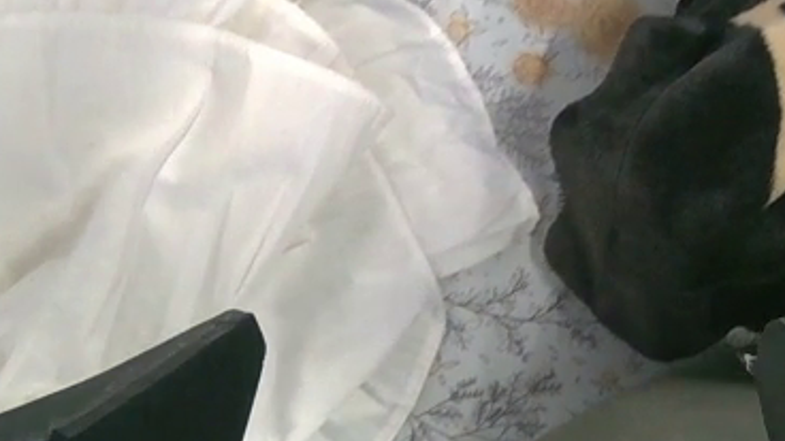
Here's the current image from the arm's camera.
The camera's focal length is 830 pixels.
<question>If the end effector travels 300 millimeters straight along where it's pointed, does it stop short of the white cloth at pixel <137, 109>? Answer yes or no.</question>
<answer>No.</answer>
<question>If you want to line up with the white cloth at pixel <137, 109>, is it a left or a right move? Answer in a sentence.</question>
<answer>To center on the white cloth at pixel <137, 109>, the arm must translate left.</answer>
